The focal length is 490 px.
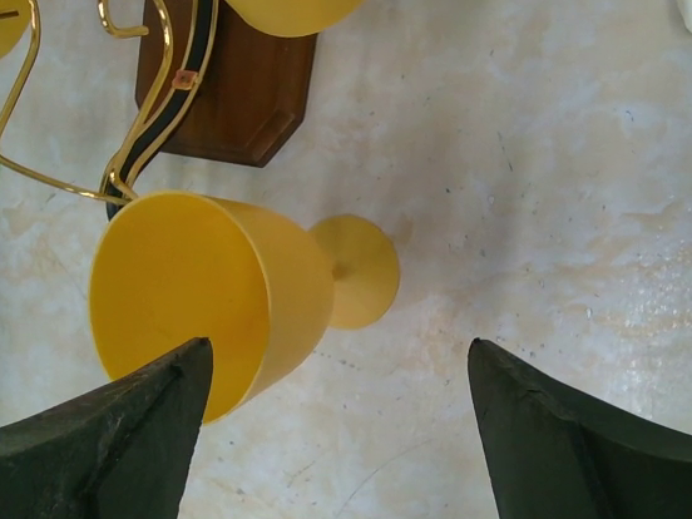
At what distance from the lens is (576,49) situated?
269 mm

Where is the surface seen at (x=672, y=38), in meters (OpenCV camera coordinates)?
(0.168, -0.114, 0.252)

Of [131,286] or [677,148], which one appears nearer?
[131,286]

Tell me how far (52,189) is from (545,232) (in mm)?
393

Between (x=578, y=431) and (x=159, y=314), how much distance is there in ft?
0.582

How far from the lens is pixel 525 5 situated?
277 mm

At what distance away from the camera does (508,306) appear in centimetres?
28.9

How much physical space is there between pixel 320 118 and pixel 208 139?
0.255 ft

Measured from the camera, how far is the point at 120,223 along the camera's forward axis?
18.2cm

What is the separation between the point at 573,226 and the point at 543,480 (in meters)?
0.213

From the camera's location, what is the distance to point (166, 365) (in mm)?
114

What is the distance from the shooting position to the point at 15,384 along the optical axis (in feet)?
1.490

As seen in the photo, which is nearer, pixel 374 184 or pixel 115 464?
pixel 115 464

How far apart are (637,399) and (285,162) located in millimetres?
259

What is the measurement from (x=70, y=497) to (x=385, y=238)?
0.842 feet

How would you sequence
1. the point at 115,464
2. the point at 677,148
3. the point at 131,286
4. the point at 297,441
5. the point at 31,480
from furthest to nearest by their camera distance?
the point at 297,441, the point at 677,148, the point at 131,286, the point at 115,464, the point at 31,480

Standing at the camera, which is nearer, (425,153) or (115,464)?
(115,464)

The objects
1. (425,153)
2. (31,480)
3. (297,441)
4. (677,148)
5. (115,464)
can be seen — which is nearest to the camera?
(31,480)

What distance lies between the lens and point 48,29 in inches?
16.13

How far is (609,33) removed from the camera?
10.33 inches

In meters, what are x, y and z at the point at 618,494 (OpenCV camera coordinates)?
(0.038, 0.033, 0.066)

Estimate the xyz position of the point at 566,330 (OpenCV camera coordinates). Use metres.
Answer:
(0.127, 0.041, 0.278)

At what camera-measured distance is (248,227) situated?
0.164 metres
